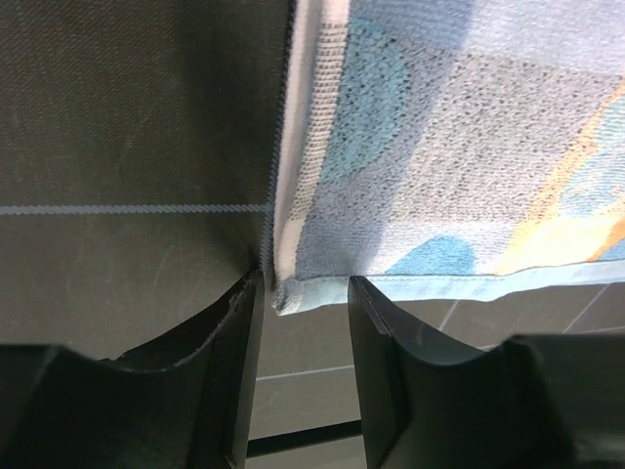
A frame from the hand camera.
**How far is it, along the gripper's heading, from the fingertips to the towel near column 452, row 165, in inches?**
0.9

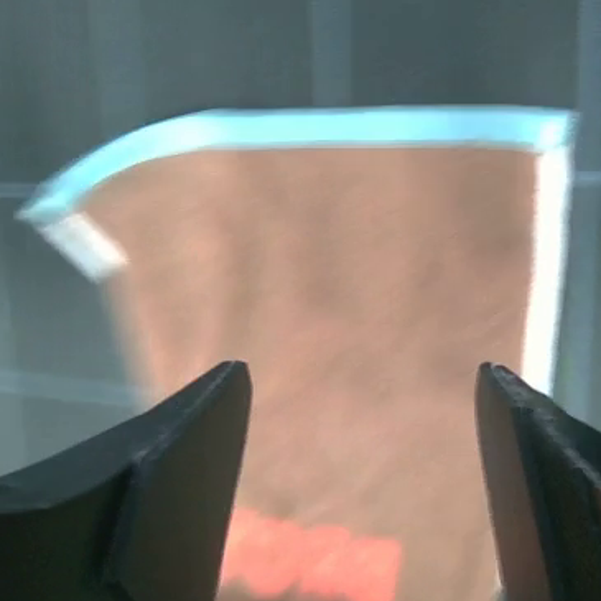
**How far is it, along the gripper's heading, from the fingertips to the white tag near column 74, row 236, in inches?**
5.9

